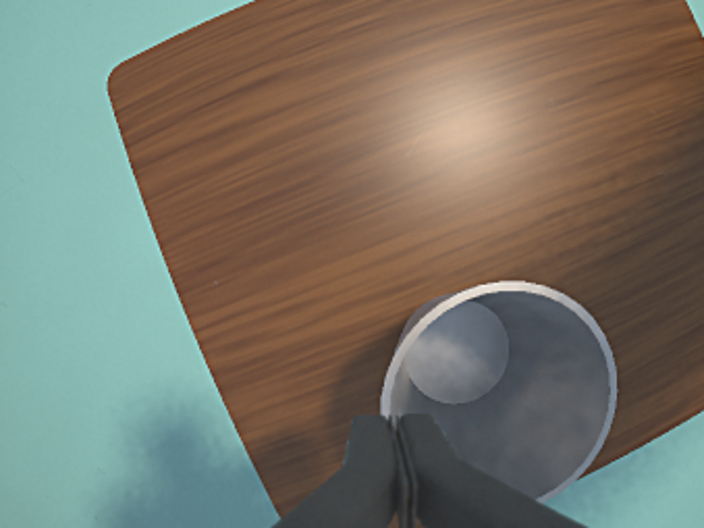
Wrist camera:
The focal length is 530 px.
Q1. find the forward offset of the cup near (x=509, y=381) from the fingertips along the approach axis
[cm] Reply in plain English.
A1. The remaining forward travel before the fingers are even with the cup near (x=509, y=381) is 13.2 centimetres.

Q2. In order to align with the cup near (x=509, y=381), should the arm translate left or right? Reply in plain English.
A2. The cup near (x=509, y=381) lies to the gripper's right.

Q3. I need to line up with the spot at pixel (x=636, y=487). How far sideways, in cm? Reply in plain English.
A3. Relative to the jaws, the side-to-side position of the spot at pixel (x=636, y=487) is 16.5 centimetres right.

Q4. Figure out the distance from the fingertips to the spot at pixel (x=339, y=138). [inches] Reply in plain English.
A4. Distance from the claw tips to the spot at pixel (x=339, y=138) is estimated at 7.0 inches.

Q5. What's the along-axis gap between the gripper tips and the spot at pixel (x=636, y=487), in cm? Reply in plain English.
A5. For the fingertips to be even with the spot at pixel (x=636, y=487), the arm must advance 14.5 centimetres.

